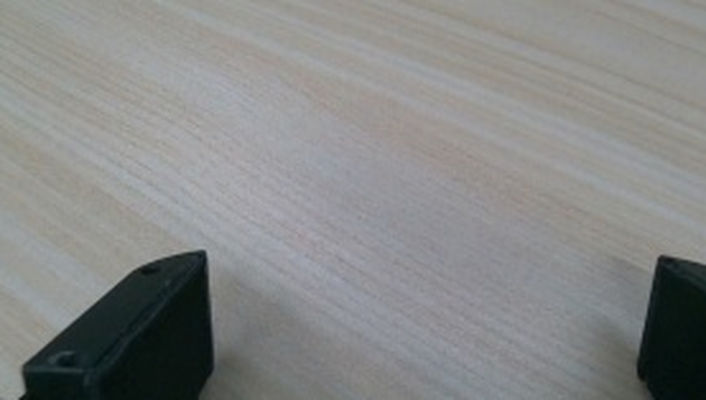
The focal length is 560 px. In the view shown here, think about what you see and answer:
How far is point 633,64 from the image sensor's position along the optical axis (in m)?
0.143

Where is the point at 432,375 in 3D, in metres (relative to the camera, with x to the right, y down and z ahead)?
(0.015, 0.033, 0.101)

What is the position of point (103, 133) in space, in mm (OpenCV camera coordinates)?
(-59, -16, 135)

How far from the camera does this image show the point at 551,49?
0.147 meters

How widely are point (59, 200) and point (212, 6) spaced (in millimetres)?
68

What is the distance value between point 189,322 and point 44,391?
2.6 cm

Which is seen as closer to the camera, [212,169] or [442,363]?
[442,363]

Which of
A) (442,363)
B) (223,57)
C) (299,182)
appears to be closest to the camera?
(442,363)

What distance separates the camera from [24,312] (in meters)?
0.110

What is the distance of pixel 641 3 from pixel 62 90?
0.156 metres

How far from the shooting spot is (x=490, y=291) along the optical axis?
110 mm

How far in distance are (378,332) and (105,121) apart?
84mm

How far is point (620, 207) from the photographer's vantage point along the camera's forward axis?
0.120 m

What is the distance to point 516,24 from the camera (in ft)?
0.499

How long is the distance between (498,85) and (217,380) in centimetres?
9.6

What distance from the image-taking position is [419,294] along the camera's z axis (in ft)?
0.362

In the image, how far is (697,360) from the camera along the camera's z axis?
73 mm

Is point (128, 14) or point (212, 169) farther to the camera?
point (128, 14)

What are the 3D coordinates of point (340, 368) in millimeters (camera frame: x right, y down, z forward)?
(-2, 32, 103)

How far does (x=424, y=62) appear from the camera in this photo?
0.145 m

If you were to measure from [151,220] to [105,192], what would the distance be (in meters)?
0.014

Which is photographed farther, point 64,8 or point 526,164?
point 64,8

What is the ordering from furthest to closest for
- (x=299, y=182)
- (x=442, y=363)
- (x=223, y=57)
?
(x=223, y=57) → (x=299, y=182) → (x=442, y=363)
